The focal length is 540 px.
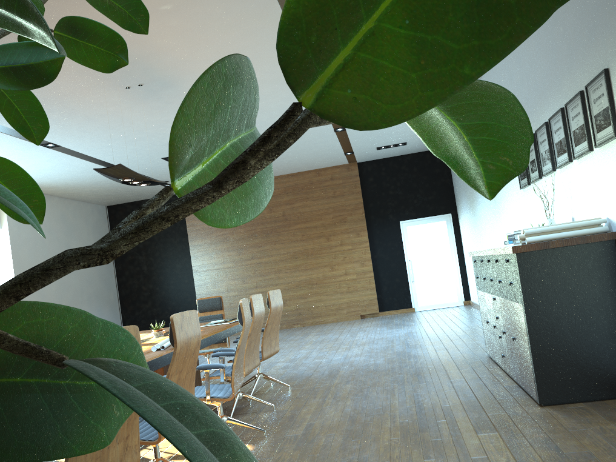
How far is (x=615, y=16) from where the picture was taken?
142 inches

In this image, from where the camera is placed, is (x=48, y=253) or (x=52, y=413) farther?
(x=48, y=253)

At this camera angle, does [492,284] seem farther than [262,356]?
No

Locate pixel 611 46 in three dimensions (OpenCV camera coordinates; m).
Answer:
(2.06, -1.25, 3.70)

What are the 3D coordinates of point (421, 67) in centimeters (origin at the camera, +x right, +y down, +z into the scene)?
(7, -9, 31)

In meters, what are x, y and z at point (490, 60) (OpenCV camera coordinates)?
(0.10, -0.09, 0.29)

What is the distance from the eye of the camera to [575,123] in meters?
4.48

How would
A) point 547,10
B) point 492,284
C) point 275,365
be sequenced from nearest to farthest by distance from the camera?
point 547,10 → point 492,284 → point 275,365

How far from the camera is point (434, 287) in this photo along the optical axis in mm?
12554

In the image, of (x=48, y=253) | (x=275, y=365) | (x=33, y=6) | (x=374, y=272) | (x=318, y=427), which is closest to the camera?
(x=33, y=6)

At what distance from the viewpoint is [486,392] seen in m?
4.63

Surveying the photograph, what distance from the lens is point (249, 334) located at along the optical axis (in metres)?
4.92

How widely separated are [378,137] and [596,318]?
23.8ft

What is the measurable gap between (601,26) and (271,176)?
415 centimetres

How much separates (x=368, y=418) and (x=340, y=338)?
5.42 metres

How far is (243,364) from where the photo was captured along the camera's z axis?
16.0ft

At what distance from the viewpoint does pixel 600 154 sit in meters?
4.10

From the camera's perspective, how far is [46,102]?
6482 mm

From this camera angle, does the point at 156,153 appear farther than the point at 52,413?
Yes

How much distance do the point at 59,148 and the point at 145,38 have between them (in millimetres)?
3909

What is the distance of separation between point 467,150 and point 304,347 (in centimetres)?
883

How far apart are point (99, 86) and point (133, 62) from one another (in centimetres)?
74

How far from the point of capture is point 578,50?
14.0 feet
